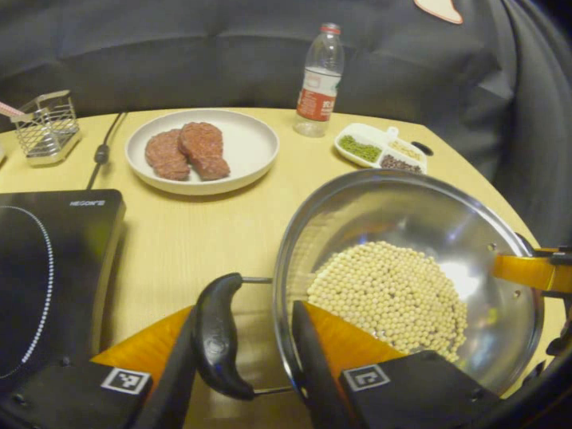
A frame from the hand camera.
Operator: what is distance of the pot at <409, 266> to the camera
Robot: 24.9 cm.
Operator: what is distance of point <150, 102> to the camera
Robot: 43.2 cm.
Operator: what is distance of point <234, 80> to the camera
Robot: 45.1 cm.
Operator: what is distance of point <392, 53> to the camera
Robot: 45.8 cm.
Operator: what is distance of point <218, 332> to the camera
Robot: 10.6 cm.
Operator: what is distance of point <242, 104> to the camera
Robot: 50.2 cm.
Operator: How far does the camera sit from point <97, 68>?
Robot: 32.3 cm.
